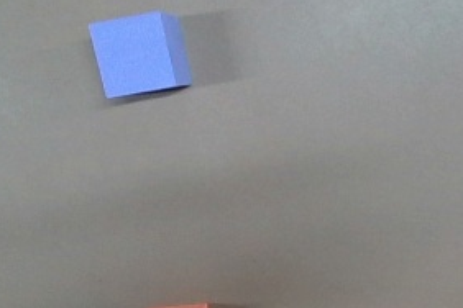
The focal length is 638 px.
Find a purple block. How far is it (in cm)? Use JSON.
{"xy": [141, 56], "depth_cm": 50.9}
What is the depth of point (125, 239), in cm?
61.3
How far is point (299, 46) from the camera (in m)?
0.563
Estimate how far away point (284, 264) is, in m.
0.617
